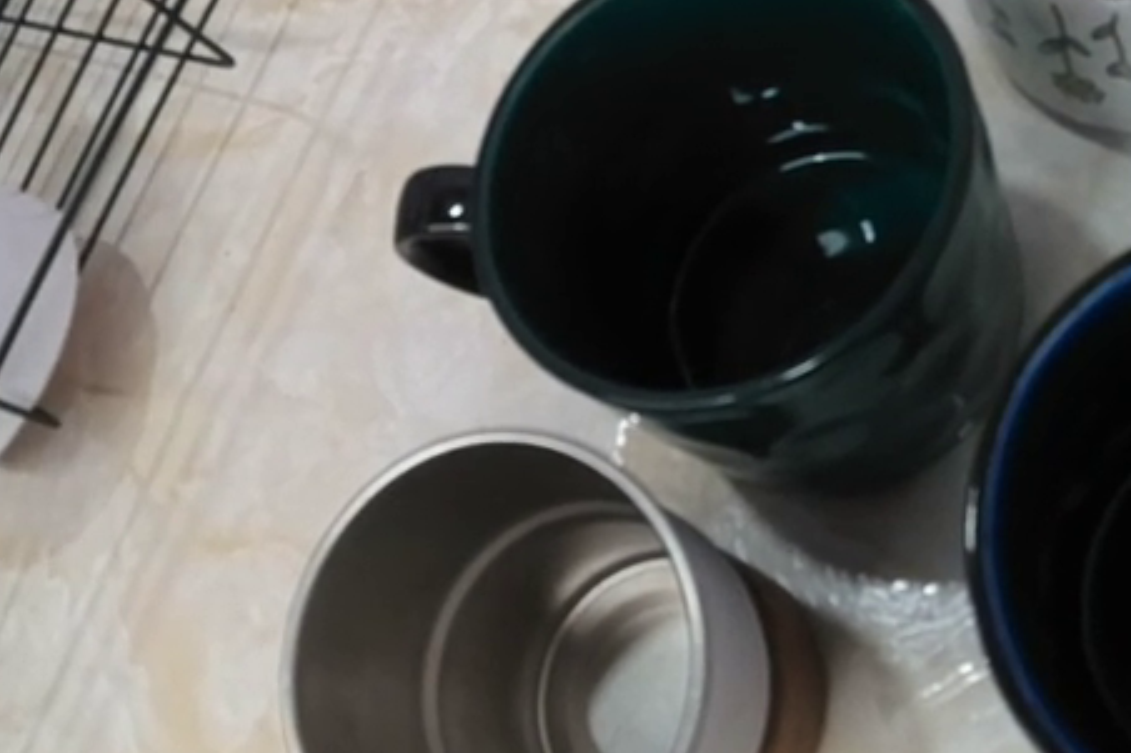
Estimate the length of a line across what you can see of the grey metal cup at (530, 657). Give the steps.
Real size: about 8.3 cm
Endpoints: (286, 657), (769, 657)
Size in the image = 769 - 286 = 483 px
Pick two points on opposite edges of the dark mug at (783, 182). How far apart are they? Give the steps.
Real size: about 8.2 cm
Endpoints: (612, 403), (925, 0)
Size in the image = sqrt((925 - 612)^2 + (403 - 0)^2) = 510 px
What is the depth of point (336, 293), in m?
0.352
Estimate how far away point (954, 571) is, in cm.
24.2
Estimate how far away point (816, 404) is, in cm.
19.4
